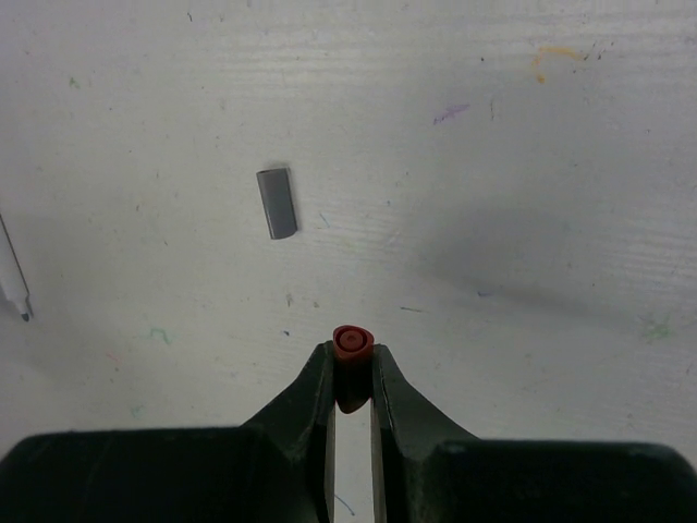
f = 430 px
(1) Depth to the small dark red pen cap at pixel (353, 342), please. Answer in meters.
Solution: Roughly 0.132 m.
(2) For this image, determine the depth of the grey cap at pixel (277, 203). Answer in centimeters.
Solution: 18.9 cm.
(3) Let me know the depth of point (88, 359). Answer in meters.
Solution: I'd estimate 0.311 m.
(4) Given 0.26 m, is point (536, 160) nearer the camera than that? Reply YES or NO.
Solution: YES
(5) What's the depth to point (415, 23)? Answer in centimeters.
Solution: Around 14.7 cm.
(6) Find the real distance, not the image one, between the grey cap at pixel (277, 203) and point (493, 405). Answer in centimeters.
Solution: Just about 13.3 cm.
